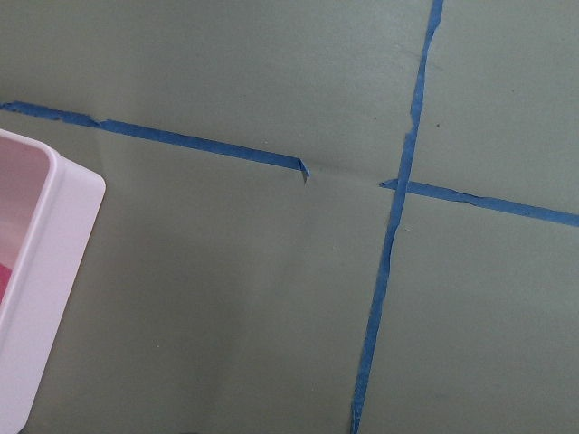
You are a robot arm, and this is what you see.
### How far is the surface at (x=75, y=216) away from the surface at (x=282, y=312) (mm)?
179

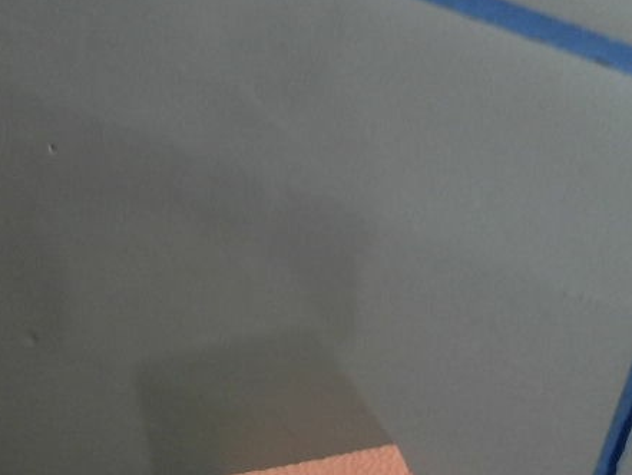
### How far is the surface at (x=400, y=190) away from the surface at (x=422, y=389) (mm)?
67

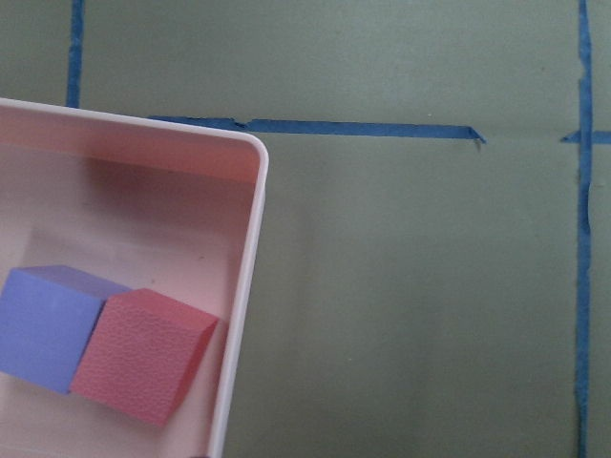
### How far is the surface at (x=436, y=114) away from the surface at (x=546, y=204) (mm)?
109

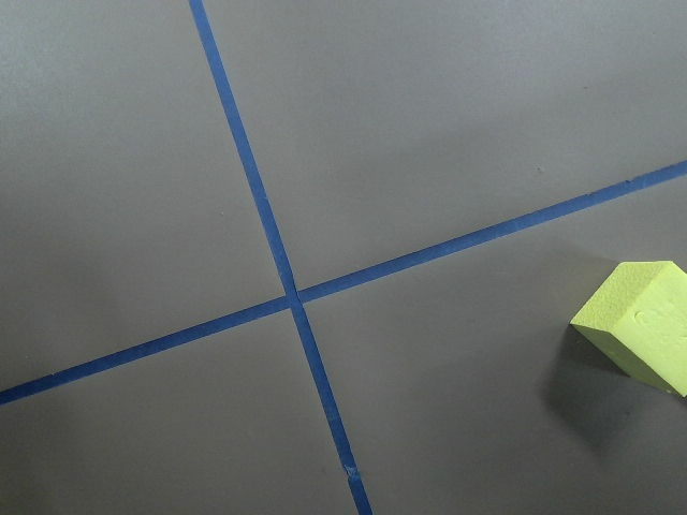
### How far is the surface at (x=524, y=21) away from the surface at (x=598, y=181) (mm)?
133

